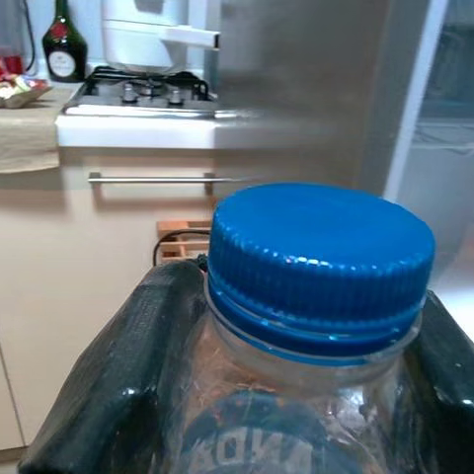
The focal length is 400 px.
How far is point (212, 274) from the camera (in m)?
0.065
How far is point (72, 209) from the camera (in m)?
0.648
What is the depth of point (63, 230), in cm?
66.1
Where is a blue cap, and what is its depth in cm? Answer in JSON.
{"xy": [320, 269], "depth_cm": 5.5}
